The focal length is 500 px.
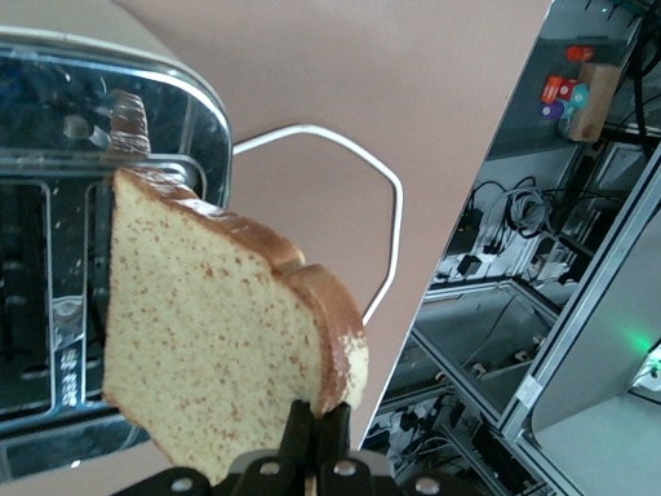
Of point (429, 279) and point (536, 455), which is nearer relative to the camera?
point (429, 279)

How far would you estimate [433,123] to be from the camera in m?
0.56

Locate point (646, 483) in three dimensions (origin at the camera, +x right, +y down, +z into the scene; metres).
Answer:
(0.869, 0.650, 1.319)

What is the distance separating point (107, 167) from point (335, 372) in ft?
0.49

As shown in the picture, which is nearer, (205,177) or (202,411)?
(202,411)

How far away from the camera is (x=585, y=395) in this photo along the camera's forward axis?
4.792 ft

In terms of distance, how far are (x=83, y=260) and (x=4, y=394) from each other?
3.78 inches

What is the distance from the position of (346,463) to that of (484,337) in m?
2.61

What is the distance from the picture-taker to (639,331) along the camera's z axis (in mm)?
1400

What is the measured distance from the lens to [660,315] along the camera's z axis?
4.668 feet

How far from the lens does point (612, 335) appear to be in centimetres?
129.1

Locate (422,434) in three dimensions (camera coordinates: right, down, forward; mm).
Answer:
(471, 950, 2514)

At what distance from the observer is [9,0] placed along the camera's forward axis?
0.805 ft

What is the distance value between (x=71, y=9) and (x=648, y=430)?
6.026ft

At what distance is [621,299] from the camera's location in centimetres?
118.5

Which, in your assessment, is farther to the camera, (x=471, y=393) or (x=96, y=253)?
(x=471, y=393)

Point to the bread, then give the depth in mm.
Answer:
(217, 330), 172 mm

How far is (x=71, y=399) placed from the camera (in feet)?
0.92
